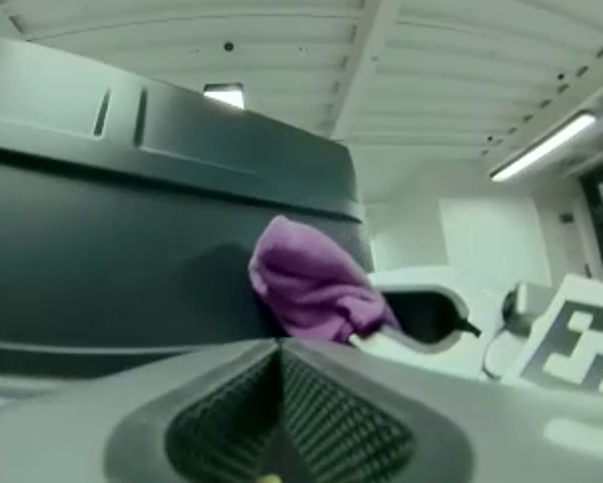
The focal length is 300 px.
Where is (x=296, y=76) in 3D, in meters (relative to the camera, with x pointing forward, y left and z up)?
(1.797, 0.017, 1.083)

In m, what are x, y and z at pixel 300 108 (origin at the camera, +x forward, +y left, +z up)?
(2.156, -0.005, 1.013)

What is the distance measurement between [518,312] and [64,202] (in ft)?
0.86

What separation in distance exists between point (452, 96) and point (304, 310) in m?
2.57

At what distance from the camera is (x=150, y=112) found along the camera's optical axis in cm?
21.4

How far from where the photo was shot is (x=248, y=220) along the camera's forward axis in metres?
0.24

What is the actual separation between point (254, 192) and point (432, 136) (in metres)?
2.98

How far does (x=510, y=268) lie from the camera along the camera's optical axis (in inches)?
125.72

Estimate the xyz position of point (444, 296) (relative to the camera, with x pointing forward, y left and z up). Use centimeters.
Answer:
(19.4, -9.4, -3.8)

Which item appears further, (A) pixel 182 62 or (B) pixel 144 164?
(A) pixel 182 62

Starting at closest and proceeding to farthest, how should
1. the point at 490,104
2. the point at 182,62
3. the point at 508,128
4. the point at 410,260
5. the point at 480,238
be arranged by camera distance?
1. the point at 182,62
2. the point at 490,104
3. the point at 508,128
4. the point at 480,238
5. the point at 410,260

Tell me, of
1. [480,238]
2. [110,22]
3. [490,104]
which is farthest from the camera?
[480,238]

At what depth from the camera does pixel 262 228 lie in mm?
248

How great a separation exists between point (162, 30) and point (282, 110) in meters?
1.08

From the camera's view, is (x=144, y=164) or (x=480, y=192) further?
(x=480, y=192)

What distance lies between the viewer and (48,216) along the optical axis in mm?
143

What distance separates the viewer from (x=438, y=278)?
0.670 ft

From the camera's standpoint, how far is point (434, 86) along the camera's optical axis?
2.00 metres

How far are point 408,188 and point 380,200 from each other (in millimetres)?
654

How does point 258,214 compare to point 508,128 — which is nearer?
point 258,214

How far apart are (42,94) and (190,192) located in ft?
0.44

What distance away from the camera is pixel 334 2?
1.25 m

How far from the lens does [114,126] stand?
0.610 feet
